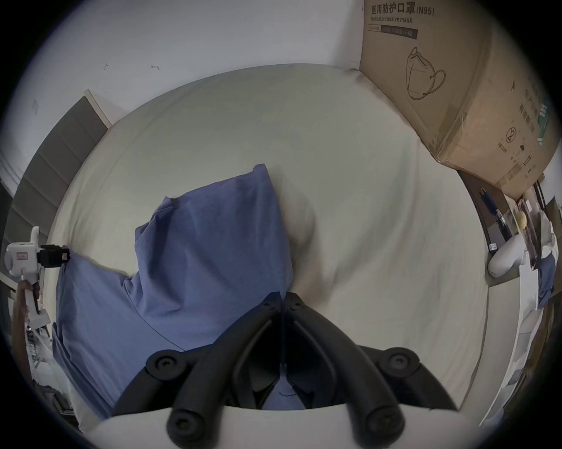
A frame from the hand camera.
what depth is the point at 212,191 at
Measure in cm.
It's roughly 17.1 cm from the lens.

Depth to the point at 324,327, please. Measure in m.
Approximately 0.066 m.

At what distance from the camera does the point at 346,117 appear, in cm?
Approximately 23.3 cm.

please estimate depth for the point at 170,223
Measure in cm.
That's 16.0 cm.

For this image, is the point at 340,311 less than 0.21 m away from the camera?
Yes

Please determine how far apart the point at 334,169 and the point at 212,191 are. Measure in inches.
About 5.5 in, straight-line.

